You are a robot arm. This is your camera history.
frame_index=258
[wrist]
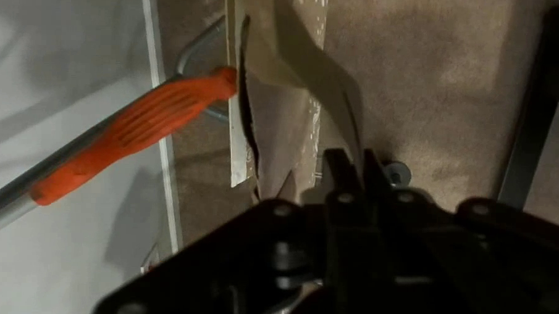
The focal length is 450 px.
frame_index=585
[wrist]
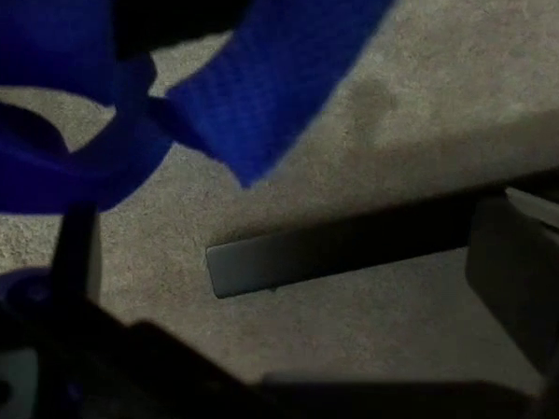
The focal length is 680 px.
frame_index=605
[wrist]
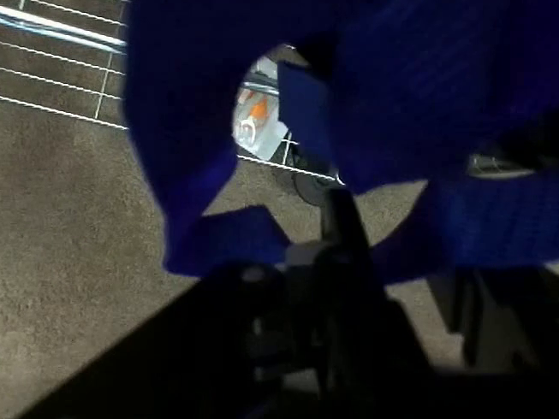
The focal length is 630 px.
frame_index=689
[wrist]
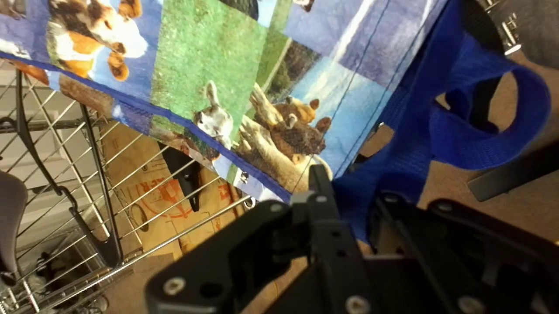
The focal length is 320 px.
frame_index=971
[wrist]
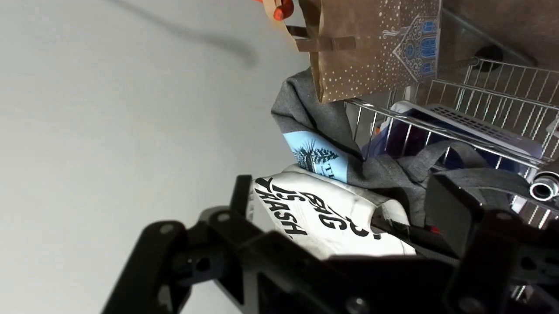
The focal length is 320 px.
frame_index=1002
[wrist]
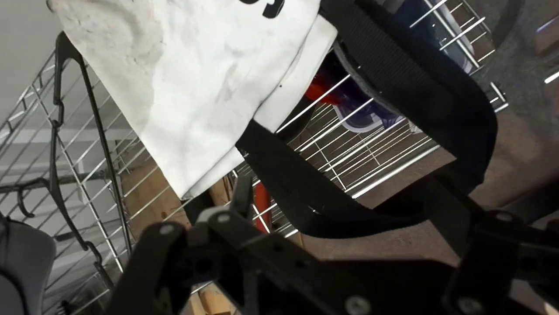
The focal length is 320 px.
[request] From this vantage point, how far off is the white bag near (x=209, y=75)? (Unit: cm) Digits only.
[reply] 34.2
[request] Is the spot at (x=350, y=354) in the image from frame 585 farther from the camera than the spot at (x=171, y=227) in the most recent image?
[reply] yes
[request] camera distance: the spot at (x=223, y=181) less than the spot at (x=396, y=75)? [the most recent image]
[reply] no
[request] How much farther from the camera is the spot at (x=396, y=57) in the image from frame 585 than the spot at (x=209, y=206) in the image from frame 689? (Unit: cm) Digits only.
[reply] 34.2
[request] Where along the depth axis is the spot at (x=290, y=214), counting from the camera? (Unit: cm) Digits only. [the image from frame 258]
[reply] 12.3
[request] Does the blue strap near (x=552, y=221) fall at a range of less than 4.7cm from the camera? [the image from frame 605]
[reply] no
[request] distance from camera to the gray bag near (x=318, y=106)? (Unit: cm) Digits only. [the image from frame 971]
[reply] 51.4
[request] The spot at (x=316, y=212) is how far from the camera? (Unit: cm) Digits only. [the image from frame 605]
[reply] 105.0
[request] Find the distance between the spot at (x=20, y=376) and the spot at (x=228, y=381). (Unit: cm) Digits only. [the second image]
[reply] 4.4
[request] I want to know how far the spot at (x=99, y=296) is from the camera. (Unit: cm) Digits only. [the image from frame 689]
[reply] 200.2
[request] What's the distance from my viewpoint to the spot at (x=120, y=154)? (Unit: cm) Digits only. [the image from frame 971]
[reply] 72.7
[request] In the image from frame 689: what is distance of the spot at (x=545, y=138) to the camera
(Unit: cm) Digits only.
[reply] 100.2
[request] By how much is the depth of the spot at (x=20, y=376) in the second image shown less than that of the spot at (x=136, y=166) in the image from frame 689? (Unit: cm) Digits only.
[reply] 64.8
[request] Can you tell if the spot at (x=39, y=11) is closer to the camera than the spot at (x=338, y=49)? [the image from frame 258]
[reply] yes
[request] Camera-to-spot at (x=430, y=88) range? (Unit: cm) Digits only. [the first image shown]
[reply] 131.4
